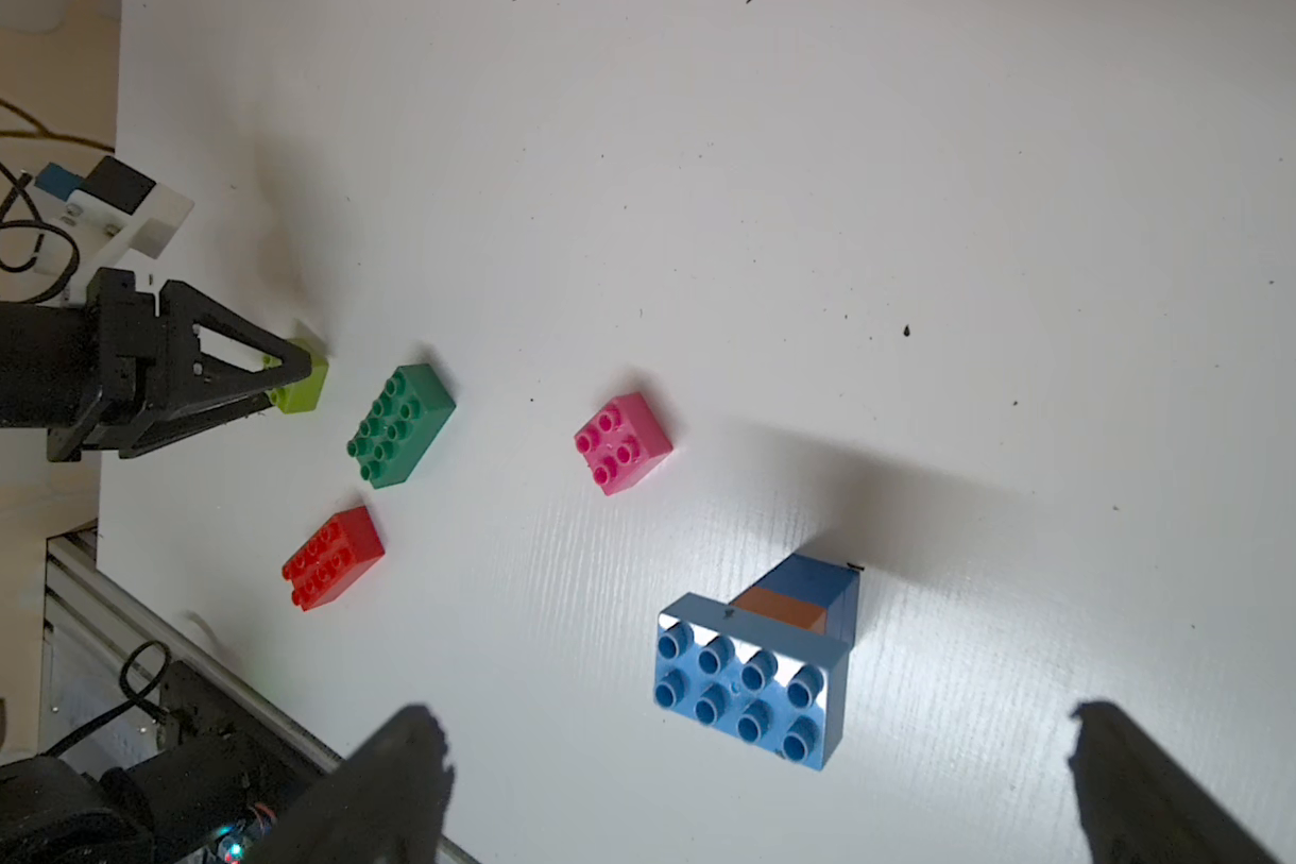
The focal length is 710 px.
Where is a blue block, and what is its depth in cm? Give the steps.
Pixel: (748, 675)
Opposite edges: (655, 644), (846, 667)
Size in the image = sqrt((846 - 655)**2 + (667 - 644)**2) = 192 px
Real size ~ 6.4 cm
Distance = focal length * real size / size in the image = 710 * 6.4 / 192 = 23.7 cm
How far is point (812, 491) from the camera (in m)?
0.298
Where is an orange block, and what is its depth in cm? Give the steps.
Pixel: (769, 605)
Opposite edges: (739, 594), (825, 622)
Size in the image = sqrt((825 - 739)**2 + (622 - 594)**2) = 90 px
Real size ~ 3.3 cm
Distance = focal length * real size / size in the image = 710 * 3.3 / 90 = 26.0 cm
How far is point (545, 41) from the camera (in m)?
0.348
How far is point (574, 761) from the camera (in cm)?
36.0
